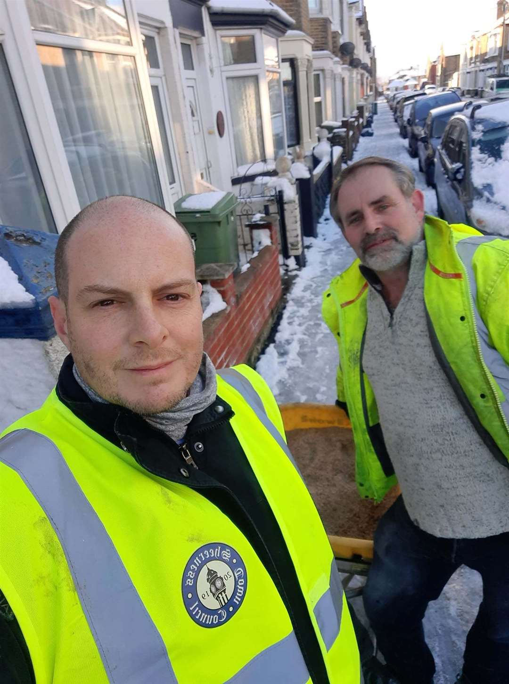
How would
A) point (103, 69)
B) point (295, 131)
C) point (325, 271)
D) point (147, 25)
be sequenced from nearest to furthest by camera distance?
point (103, 69) → point (147, 25) → point (325, 271) → point (295, 131)

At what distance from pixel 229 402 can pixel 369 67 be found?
182 feet

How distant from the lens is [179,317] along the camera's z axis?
1050 millimetres

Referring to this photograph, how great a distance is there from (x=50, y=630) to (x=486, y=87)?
26560 millimetres

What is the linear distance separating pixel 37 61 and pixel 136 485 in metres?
2.80

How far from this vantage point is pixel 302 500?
125 cm

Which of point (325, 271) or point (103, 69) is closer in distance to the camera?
point (103, 69)

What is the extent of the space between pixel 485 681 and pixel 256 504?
1.38 m

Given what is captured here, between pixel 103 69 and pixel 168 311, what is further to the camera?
pixel 103 69

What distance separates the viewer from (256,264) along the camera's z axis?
16.3 ft

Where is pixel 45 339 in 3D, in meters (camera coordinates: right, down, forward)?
(-0.84, -0.01, 1.78)

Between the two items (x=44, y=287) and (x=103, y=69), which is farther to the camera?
(x=103, y=69)

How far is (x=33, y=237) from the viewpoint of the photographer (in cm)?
185

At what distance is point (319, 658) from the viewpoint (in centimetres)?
109

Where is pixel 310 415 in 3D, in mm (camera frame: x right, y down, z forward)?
(334, 434, 2631)

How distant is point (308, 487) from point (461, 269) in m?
1.53

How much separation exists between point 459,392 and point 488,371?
0.42 ft

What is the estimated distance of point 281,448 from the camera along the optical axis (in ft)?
4.29

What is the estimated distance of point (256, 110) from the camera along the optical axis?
27.0 feet

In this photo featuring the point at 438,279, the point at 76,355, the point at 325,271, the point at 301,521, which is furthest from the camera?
the point at 325,271

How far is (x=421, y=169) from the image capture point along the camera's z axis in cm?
1255

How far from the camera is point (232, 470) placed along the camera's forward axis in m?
1.11

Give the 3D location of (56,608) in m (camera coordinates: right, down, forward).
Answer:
(-0.36, 0.48, 0.80)
